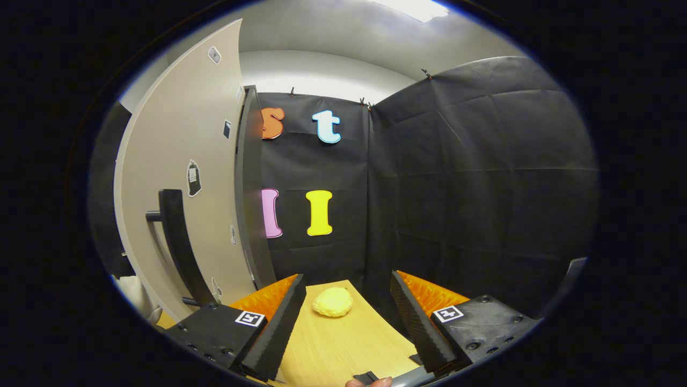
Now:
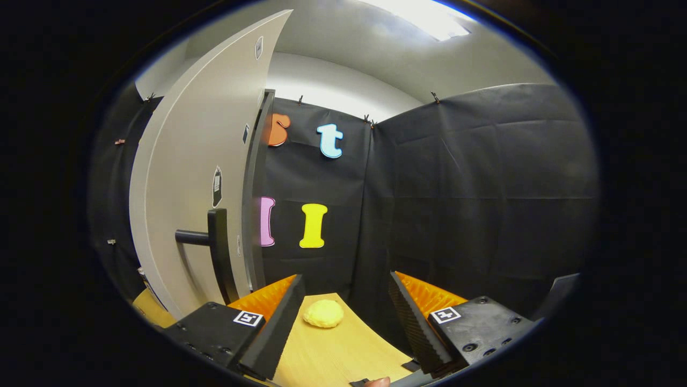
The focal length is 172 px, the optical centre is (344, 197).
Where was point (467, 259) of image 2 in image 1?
[479, 238]
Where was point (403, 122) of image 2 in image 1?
[399, 101]
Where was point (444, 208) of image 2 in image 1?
[450, 184]
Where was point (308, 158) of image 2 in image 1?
[307, 146]
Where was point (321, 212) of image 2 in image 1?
[326, 198]
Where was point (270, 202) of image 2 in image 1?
[273, 193]
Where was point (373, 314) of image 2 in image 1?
[388, 300]
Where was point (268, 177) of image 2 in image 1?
[268, 169]
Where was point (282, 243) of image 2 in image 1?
[289, 233]
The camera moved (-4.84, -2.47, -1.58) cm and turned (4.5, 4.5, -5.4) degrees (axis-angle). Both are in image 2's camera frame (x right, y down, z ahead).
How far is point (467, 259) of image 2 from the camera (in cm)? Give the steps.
In image 1: (479, 238)
Lens distortion: too large to triangulate
Depth by eye ~ 48.5 cm
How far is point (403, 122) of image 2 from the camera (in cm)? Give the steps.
In image 1: (399, 101)
Lens distortion: too large to triangulate
Depth by eye ~ 85.6 cm
